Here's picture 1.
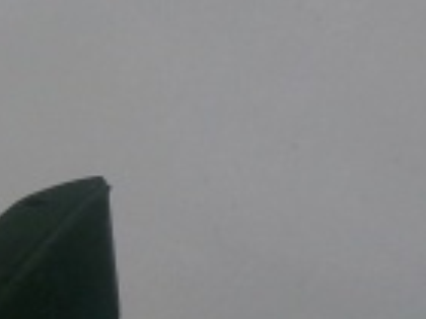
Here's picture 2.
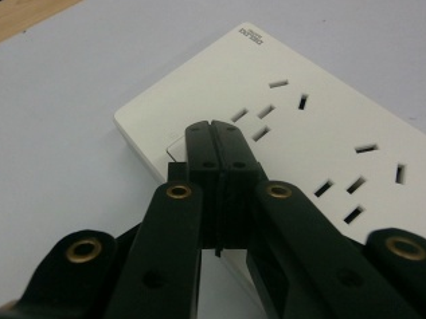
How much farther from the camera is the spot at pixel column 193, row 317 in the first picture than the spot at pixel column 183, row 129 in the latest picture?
2.4 inches
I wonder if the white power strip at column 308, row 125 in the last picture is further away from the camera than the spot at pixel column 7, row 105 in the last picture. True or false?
false
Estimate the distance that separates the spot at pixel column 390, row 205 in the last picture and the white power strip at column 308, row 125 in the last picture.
1.7 inches
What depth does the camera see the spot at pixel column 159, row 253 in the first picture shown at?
8.3 inches
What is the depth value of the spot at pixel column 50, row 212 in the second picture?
5.7 inches
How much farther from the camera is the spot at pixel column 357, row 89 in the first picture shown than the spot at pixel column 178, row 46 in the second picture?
2.2 inches
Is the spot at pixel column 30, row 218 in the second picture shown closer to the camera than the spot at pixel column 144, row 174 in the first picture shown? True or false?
true
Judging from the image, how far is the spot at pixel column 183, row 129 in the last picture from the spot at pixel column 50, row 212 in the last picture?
3.3 inches
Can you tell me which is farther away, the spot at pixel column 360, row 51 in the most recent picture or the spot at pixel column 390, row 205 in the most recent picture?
the spot at pixel column 360, row 51 in the most recent picture
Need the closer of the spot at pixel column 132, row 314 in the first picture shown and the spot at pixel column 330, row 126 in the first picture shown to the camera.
the spot at pixel column 132, row 314 in the first picture shown
